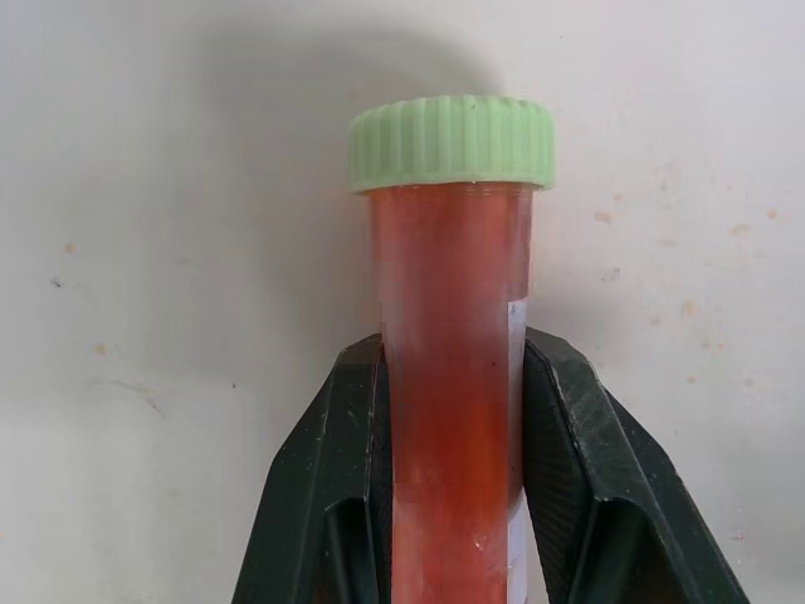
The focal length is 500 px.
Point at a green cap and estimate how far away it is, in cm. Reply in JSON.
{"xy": [453, 142], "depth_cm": 7.1}
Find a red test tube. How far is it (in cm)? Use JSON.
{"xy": [453, 379], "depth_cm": 7.8}
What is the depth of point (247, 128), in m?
0.096
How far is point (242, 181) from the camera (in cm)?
9.7
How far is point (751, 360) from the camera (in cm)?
10.4
